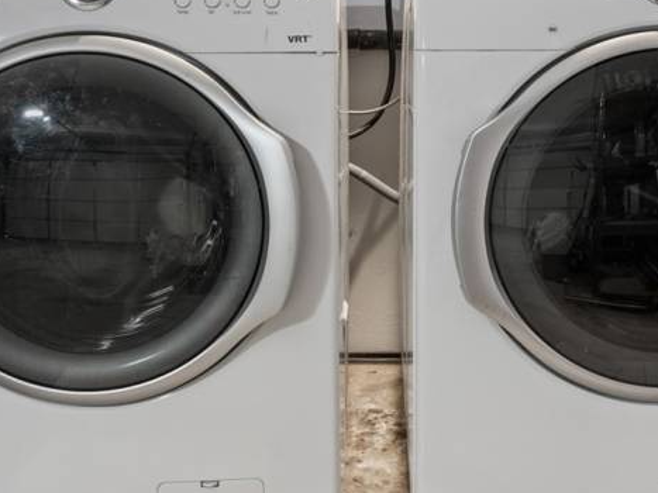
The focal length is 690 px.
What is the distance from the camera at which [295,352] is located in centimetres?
93

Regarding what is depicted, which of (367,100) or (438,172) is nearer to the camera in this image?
(438,172)

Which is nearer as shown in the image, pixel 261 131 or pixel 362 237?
pixel 261 131

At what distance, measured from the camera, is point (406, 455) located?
4.11ft

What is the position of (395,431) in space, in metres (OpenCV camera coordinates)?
(0.13, 0.36, 1.34)

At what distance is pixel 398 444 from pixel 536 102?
0.72 metres

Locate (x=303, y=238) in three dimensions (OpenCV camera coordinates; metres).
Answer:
(-0.03, -0.01, 0.92)

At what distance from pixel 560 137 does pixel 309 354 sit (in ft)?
1.43

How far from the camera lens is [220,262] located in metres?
0.91

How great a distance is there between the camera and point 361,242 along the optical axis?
65.8 inches

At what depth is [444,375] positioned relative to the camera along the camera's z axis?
921mm

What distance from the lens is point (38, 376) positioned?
3.10 feet

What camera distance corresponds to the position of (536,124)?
33.9 inches

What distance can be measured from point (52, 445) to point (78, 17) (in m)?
0.57

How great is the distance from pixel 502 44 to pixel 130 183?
20.3 inches

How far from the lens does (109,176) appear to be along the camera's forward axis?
0.92 meters

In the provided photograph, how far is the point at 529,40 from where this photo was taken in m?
0.86

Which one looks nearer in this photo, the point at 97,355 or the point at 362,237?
the point at 97,355

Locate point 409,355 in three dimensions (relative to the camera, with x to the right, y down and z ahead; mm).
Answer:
(127, 171, 1085)

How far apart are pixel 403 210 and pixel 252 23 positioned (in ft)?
1.89

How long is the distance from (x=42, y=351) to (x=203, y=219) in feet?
0.91
